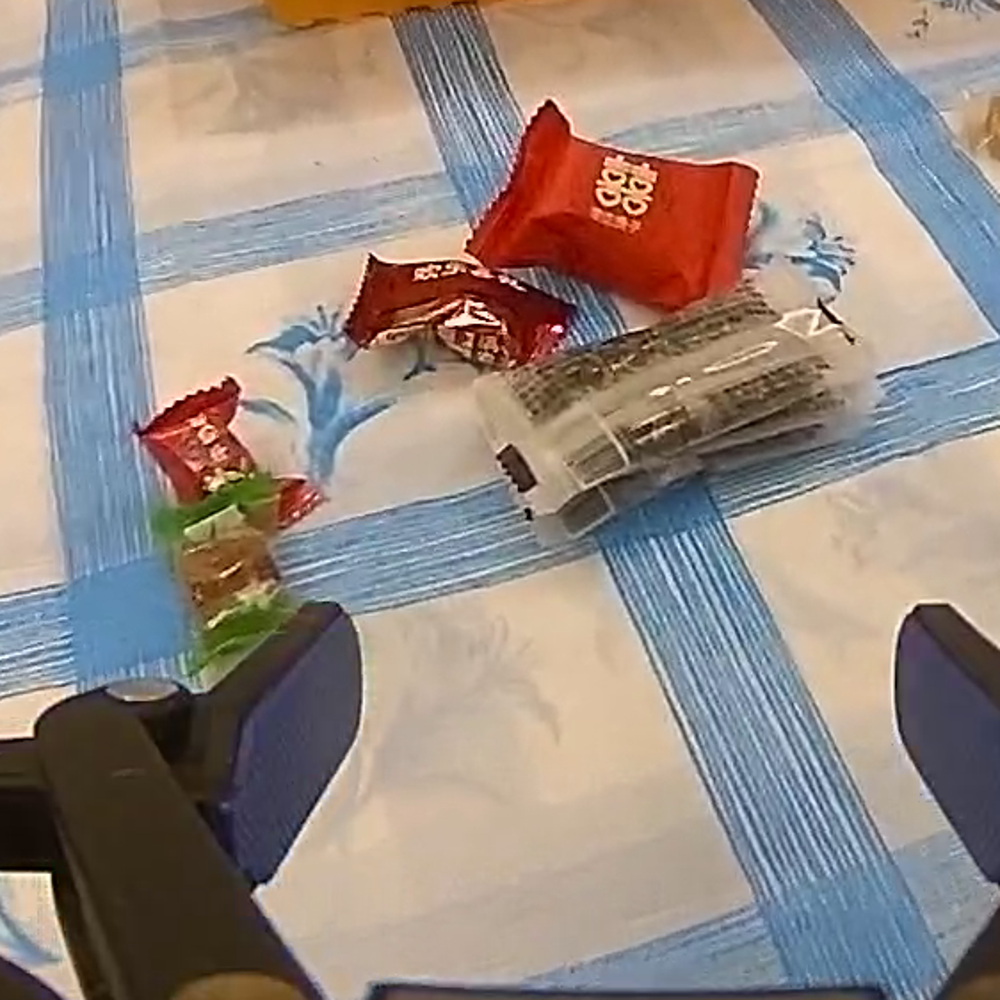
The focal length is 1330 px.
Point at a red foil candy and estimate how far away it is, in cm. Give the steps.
Position in the image: (648, 228)
Edge pixels: (507, 178), (742, 254)
Size in the image = √((742 - 507)² + (254 - 178)²) = 247 px
True size ≈ 6.3 cm
Depth = focal length × true size / size in the image = 1330 × 6.3 / 247 = 33.9 cm
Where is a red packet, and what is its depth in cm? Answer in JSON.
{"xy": [194, 443], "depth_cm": 28.3}
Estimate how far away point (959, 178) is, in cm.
37.6
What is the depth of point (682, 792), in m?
0.248
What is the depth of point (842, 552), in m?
0.288
